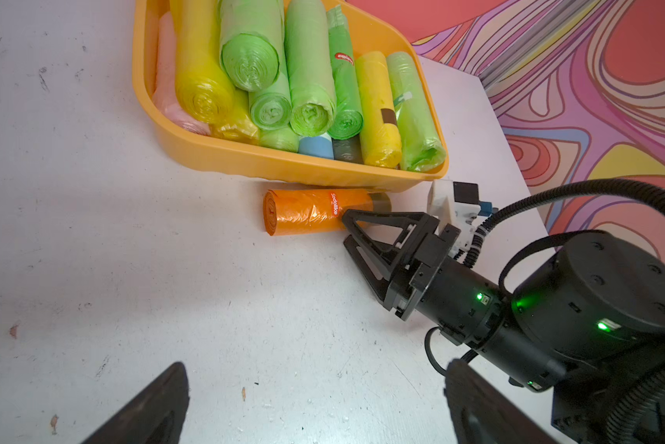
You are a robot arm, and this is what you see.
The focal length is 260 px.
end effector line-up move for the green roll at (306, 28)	Left by 0.3 inches and up by 5.5 inches
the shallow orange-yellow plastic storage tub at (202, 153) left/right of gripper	Left
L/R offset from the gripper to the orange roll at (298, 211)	Left by 0.6 inches
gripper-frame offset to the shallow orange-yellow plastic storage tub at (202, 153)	Left by 3.6 inches, up by 1.7 inches and forward by 6.2 inches
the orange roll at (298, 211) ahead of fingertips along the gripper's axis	6.8 inches
